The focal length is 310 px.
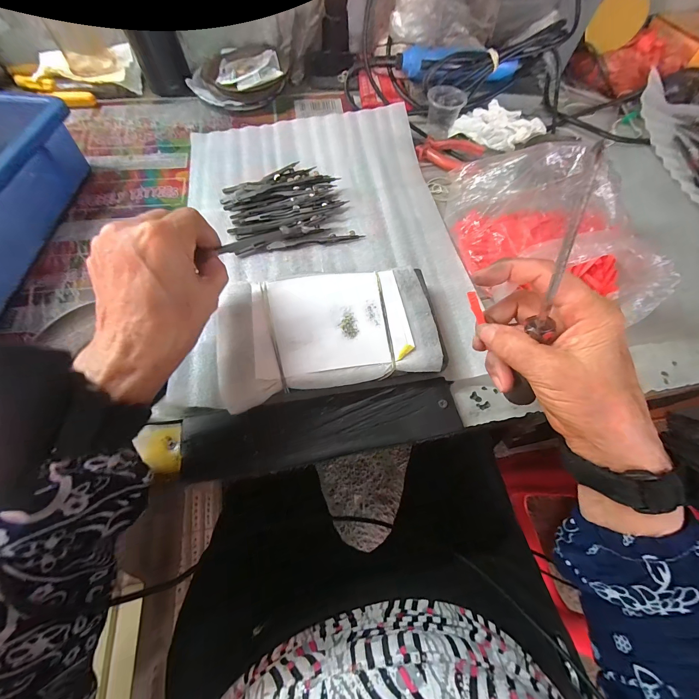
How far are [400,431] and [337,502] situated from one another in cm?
65.7

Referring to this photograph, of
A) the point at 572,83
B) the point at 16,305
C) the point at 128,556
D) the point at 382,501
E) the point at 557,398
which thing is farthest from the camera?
the point at 382,501

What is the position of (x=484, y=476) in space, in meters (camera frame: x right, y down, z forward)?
(0.201, 0.189, 0.468)

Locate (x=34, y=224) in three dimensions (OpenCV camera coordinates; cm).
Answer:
(-32.4, -12.9, 32.3)

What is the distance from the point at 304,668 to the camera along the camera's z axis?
222 mm

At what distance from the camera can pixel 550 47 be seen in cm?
43.6

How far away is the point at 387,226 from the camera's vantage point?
36.6cm

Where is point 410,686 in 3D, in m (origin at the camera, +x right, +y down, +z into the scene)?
(0.037, 0.206, 0.192)

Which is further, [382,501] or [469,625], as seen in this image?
[382,501]

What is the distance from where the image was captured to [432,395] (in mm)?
275

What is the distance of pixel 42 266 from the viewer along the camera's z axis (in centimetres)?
32.6

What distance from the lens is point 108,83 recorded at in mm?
442

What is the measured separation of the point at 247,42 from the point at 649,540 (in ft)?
2.435

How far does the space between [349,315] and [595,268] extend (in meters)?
0.275

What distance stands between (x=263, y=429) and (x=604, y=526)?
0.833ft

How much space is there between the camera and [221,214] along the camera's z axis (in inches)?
14.28

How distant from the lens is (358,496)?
83.7 centimetres

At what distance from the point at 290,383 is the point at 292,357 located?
0.070 feet

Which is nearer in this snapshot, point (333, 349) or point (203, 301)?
point (203, 301)

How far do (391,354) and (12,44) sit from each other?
0.686 m

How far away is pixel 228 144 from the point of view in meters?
0.416

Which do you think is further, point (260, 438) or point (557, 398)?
point (260, 438)

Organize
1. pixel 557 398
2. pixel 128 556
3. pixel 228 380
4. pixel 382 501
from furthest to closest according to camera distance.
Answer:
pixel 382 501
pixel 128 556
pixel 228 380
pixel 557 398
